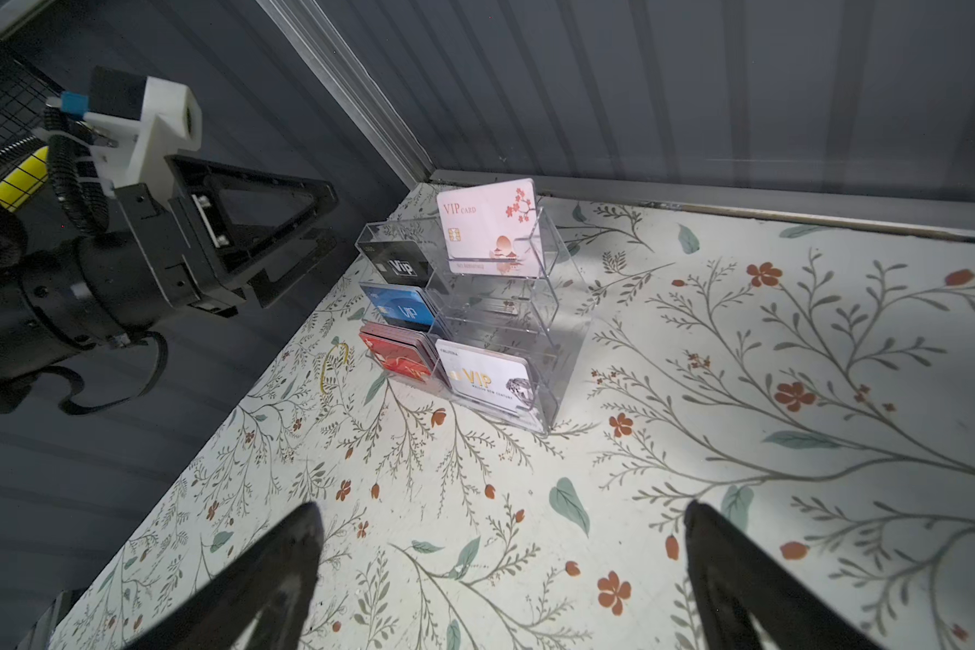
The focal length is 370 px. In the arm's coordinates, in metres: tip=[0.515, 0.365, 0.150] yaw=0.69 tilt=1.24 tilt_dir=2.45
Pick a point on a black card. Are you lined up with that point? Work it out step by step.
Black card: pixel (399, 259)
Where the gripper would land, going straight down: (630, 590)
Error right in the picture ≈ -0.111 m
Error up in the picture ≈ 0.200 m
Picture right, in the arm's axes = (cos(yaw), sin(yaw)) = (cos(0.69), sin(0.69)) = (0.771, 0.637)
Picture up, in the arm's axes = (-sin(yaw), cos(yaw)) = (-0.637, 0.771)
Move = error right × picture right + error up × picture up = -0.111 × (0.771, 0.637) + 0.200 × (-0.637, 0.771) = (-0.213, 0.083) m
Goal = tip + move = (0.515, 0.365) + (-0.213, 0.083) = (0.302, 0.448) m
Distance to move = √((-0.213)² + 0.083²) = 0.229 m
Lined up (within 0.02 m)? 0.229 ≥ 0.02, so no
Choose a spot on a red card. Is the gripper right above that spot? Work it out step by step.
Red card: pixel (399, 357)
Where the gripper would land, going straight down: (630, 590)
Error right in the picture ≈ -0.141 m
Error up in the picture ≈ 0.151 m
Picture right, in the arm's axes = (cos(yaw), sin(yaw)) = (cos(0.69), sin(0.69)) = (0.771, 0.637)
Picture up, in the arm's axes = (-sin(yaw), cos(yaw)) = (-0.637, 0.771)
Move = error right × picture right + error up × picture up = -0.141 × (0.771, 0.637) + 0.151 × (-0.637, 0.771) = (-0.205, 0.027) m
Goal = tip + move = (0.515, 0.365) + (-0.205, 0.027) = (0.310, 0.392) m
Distance to move = √((-0.205)² + 0.027²) = 0.207 m
Lined up (within 0.02 m)? 0.207 ≥ 0.02, so no
